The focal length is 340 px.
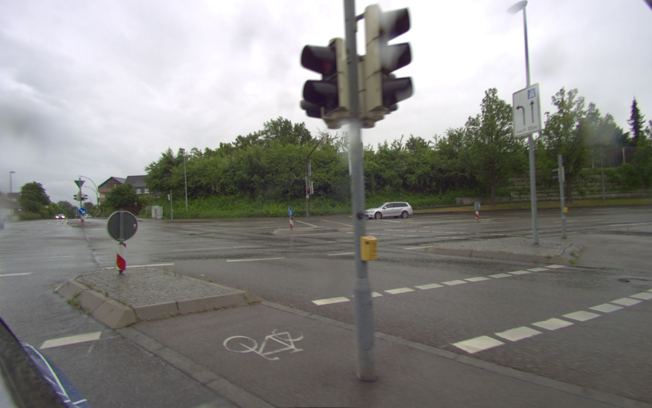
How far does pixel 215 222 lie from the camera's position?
1231 inches

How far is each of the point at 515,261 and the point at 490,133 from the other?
28.8 m

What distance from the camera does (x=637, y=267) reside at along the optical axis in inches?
308

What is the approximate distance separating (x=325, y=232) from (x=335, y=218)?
45.7ft

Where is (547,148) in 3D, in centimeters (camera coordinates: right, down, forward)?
(2586, -601, 3872)

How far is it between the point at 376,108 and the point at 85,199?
36388mm

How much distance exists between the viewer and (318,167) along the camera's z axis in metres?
41.2

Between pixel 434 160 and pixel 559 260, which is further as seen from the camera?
pixel 434 160

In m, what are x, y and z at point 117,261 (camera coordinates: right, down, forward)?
(-5.67, 1.58, 9.45)

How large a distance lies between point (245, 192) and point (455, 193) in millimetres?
25372

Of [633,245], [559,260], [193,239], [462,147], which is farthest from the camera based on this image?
[462,147]

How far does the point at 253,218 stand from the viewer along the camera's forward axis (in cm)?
3578

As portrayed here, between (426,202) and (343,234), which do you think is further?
(426,202)

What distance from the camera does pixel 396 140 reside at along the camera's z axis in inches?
1658

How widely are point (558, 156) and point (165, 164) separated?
53204mm

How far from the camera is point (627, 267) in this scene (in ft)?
25.7

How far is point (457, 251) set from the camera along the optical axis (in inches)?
409

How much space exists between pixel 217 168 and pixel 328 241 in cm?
3277

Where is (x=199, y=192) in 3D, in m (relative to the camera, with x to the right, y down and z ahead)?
(-15.37, -1.28, 43.02)

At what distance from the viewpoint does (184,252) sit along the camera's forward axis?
1140cm

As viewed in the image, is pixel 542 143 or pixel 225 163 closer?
pixel 542 143

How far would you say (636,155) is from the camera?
44.5 m

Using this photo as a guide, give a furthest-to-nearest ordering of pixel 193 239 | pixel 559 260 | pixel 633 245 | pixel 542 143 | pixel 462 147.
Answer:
pixel 462 147, pixel 542 143, pixel 193 239, pixel 633 245, pixel 559 260
